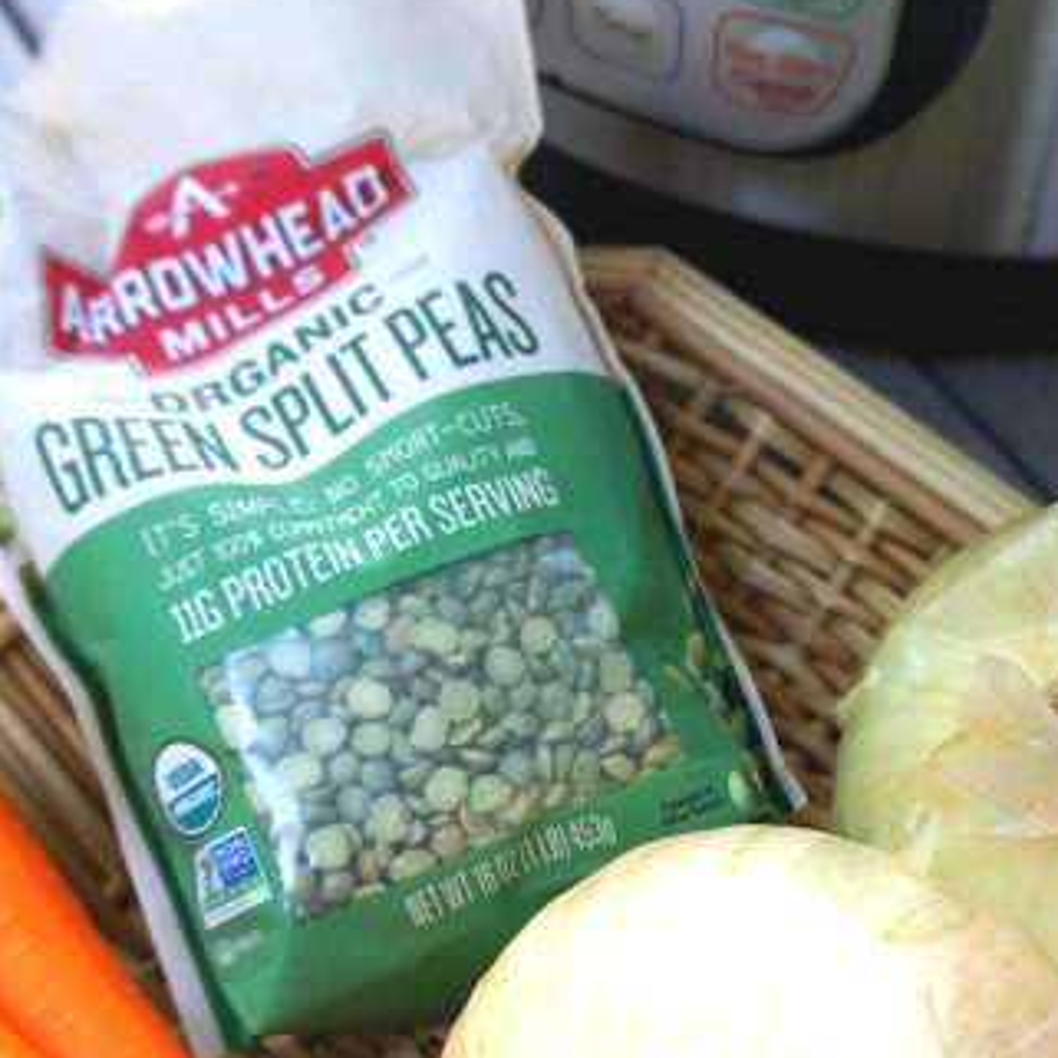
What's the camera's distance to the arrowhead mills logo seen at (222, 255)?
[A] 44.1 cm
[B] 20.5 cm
A
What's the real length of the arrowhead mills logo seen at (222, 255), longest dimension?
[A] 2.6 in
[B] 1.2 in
A
